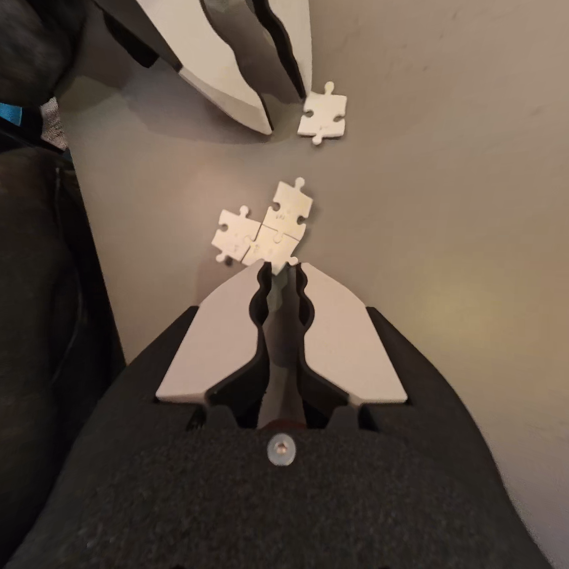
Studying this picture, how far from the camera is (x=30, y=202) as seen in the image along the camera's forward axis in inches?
6.85

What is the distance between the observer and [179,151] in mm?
173

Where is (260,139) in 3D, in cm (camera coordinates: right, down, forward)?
(-1.6, -9.7, 15.9)

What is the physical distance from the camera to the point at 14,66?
17.6cm

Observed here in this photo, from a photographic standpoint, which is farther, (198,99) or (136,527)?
(198,99)

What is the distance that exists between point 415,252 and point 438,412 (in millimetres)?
95

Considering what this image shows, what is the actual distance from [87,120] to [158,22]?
14.2cm

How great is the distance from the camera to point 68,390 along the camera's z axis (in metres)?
0.171

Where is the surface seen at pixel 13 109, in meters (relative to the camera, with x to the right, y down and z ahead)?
(-1.180, -0.761, 1.038)

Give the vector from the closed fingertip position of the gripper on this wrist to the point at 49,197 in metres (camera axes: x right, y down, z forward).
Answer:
(-0.189, -0.060, 0.050)

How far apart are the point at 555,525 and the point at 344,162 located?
20.9 centimetres

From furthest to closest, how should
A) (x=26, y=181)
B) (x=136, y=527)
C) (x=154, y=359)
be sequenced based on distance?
1. (x=26, y=181)
2. (x=154, y=359)
3. (x=136, y=527)

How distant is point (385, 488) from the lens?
0.044 meters

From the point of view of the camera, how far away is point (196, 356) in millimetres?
73

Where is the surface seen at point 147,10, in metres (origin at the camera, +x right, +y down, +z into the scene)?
(-0.056, -0.113, 0.098)

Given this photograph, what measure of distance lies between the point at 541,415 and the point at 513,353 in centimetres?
3.0

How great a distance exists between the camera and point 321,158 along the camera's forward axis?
0.490 ft

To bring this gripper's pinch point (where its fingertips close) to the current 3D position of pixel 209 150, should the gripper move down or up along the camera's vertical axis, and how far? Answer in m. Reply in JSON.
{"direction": "up", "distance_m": 0.083}

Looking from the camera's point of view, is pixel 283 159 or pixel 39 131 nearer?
pixel 283 159

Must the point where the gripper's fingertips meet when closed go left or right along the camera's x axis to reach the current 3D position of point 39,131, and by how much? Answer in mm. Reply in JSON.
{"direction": "left", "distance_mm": 1165}

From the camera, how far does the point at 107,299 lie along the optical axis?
7.40 inches

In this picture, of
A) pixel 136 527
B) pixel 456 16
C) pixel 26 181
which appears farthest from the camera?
pixel 26 181

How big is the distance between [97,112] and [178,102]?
7.5 cm

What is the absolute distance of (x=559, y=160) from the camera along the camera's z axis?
121 mm

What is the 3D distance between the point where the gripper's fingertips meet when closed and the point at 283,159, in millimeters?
72

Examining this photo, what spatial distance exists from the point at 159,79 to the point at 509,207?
9.76 inches

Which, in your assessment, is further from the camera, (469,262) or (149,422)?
(469,262)
